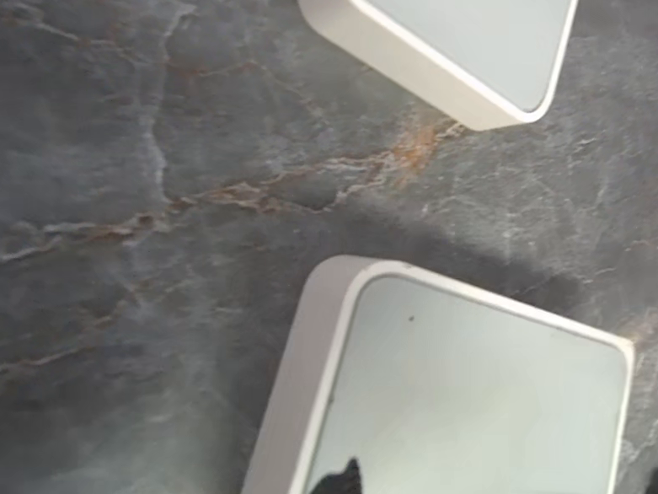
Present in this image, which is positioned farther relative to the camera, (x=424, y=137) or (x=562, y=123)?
(x=562, y=123)

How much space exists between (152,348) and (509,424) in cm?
8.4

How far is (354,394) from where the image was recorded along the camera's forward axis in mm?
126

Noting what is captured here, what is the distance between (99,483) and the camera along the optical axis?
130 millimetres

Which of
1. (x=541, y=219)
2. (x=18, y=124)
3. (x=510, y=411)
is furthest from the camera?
(x=541, y=219)

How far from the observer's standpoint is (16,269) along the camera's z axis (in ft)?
0.403

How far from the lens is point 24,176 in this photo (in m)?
0.122

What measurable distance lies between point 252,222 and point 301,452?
4.7cm

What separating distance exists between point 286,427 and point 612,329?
0.126m

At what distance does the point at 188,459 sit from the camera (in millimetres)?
137

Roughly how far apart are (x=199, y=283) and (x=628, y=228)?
15.1cm

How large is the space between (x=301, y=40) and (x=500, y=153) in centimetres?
6.7

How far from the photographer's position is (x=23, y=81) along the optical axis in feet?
0.396

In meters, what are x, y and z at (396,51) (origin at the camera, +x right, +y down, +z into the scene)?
(0.016, -0.044, 0.133)

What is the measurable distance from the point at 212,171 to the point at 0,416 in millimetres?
54

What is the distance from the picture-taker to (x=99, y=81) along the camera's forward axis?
0.411ft

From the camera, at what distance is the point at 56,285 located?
0.125 metres

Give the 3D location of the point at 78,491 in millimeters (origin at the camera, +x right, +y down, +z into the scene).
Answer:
(-43, 42, 129)

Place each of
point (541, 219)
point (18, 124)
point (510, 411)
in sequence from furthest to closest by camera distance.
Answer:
point (541, 219), point (510, 411), point (18, 124)

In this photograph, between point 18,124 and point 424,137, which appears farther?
point 424,137

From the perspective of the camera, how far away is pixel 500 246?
16.9 cm

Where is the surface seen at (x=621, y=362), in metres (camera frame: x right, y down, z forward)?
(0.089, 0.034, 0.162)

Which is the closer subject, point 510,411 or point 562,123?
point 510,411
